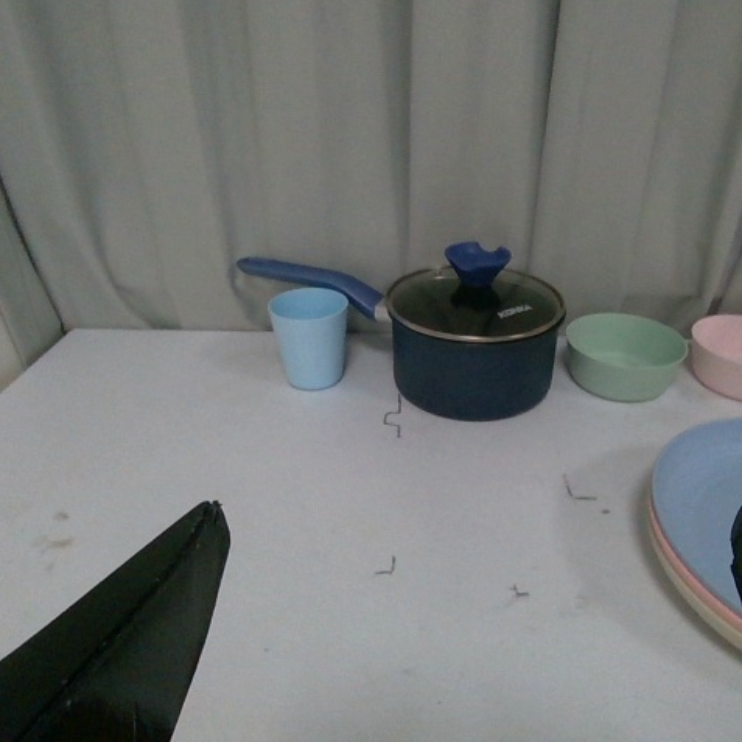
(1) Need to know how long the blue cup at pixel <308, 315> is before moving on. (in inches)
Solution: 4.0 in, roughly.
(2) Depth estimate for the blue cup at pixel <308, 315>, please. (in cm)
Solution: The blue cup at pixel <308, 315> sits about 63.1 cm away.
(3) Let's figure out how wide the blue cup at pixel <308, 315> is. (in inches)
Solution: Looks like 2.5 in.
